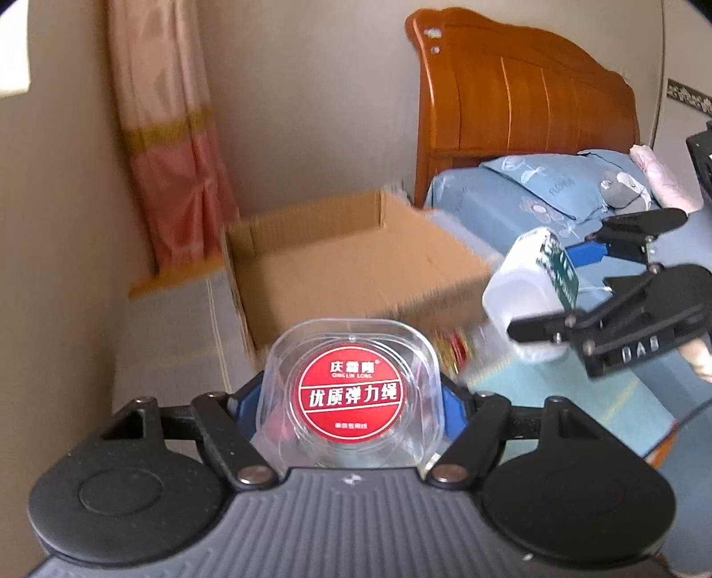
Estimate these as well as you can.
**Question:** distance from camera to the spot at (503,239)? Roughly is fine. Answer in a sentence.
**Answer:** Measured from the camera, the spot at (503,239) is 81 cm away.

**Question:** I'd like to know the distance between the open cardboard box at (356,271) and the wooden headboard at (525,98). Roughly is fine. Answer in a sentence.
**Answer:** The open cardboard box at (356,271) and the wooden headboard at (525,98) sit about 118 cm from each other.

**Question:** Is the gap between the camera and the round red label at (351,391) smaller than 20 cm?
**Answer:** yes

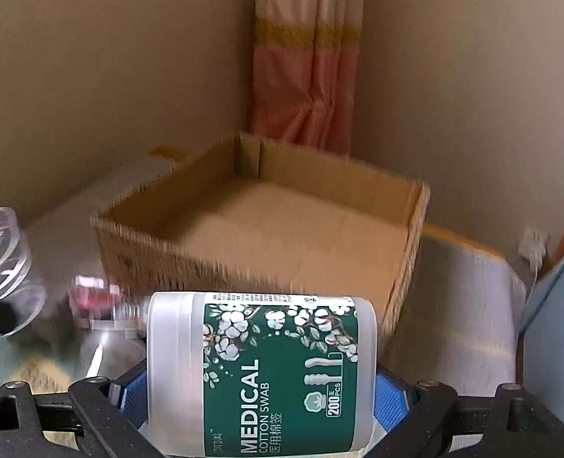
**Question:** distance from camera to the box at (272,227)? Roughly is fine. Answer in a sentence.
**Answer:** Measured from the camera, the box at (272,227) is 41 cm away.

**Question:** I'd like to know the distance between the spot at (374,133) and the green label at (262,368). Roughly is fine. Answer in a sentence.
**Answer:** The spot at (374,133) and the green label at (262,368) sit about 107 cm from each other.

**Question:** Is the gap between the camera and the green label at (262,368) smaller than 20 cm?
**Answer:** yes

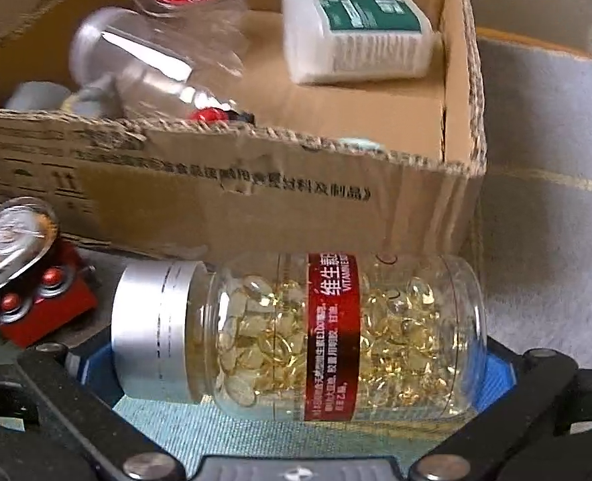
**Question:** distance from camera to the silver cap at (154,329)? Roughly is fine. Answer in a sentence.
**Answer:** Measured from the camera, the silver cap at (154,329) is 11 cm away.

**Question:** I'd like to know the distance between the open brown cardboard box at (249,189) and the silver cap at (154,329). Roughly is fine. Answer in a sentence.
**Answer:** The open brown cardboard box at (249,189) and the silver cap at (154,329) sit about 8 cm from each other.

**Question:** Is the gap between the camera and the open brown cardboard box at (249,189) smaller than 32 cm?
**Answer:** yes

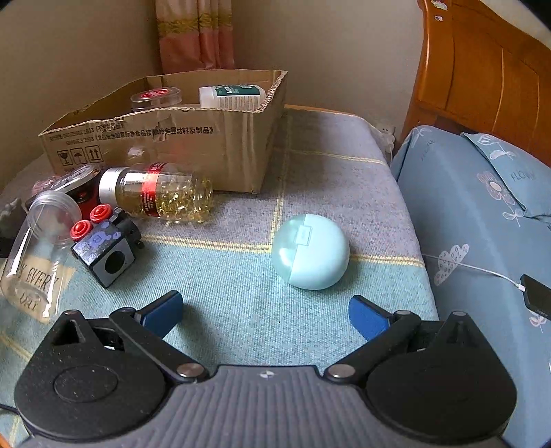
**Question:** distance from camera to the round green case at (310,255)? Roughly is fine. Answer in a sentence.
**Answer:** Measured from the camera, the round green case at (310,255) is 15 cm away.

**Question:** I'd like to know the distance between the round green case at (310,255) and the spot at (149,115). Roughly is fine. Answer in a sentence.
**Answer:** The round green case at (310,255) and the spot at (149,115) sit about 16 cm from each other.

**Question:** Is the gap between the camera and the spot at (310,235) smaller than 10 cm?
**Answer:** no

